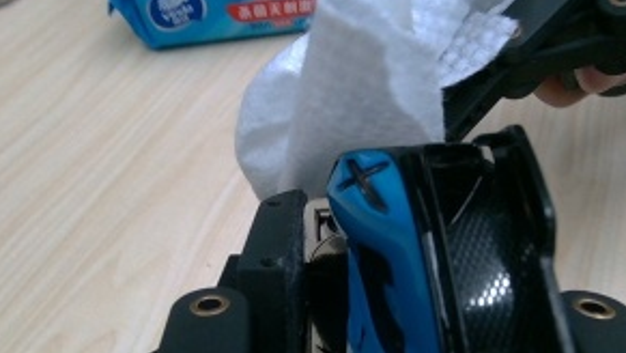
Prompt: is the small blue toy car at (390, 295) further away than 9 cm from cam
Return a boolean.
Response: false

Prompt: Estimate how far the spot at (575, 263) lies from the small blue toy car at (390, 295) in the physical scene. No need to be exact.
Response: Approximately 17 cm.

Prompt: For this image, determine the depth of the spot at (35, 128). No need to be exact.
Response: Depth: 29 cm.

Prompt: Say the depth of the spot at (173, 209). No need to be exact.
Response: Maybe 24 cm.

Prompt: checking depth order, the spot at (375, 341) or the spot at (575, 263) nearer the camera?
Response: The spot at (375, 341) is the nearer one.

